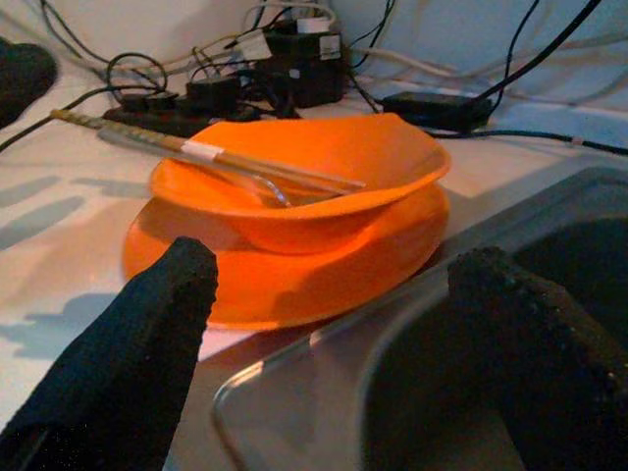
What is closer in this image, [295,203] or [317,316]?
[317,316]

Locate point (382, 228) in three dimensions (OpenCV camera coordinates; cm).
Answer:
(4.7, -0.3, 26.8)

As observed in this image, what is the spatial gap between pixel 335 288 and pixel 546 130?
14.25 inches

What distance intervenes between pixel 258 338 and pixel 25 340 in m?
0.13

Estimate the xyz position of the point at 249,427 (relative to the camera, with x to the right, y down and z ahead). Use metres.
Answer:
(-0.025, 0.077, 0.155)

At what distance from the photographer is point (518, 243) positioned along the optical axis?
0.891 feet

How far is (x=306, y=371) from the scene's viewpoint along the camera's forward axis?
0.18 metres

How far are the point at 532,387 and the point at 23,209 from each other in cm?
43.6

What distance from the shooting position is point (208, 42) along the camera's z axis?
71.0 centimetres

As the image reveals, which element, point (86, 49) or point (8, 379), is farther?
point (86, 49)

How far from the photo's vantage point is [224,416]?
0.16 metres

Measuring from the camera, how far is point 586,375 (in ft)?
0.20

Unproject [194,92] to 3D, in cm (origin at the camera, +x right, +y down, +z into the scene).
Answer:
(-14.9, -17.8, 49.5)

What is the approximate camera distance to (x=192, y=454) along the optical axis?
14.4 centimetres

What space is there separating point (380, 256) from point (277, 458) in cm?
12.7

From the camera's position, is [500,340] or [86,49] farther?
[86,49]

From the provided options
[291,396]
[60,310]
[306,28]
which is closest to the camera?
[291,396]

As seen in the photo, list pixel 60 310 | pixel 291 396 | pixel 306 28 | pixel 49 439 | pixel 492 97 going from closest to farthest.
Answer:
pixel 49 439 < pixel 291 396 < pixel 60 310 < pixel 492 97 < pixel 306 28

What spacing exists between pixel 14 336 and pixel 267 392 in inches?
5.98

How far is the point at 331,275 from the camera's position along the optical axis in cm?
22.8

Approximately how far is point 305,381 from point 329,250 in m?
0.09

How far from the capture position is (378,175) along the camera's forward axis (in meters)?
0.29

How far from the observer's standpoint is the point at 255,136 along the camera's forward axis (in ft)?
1.06
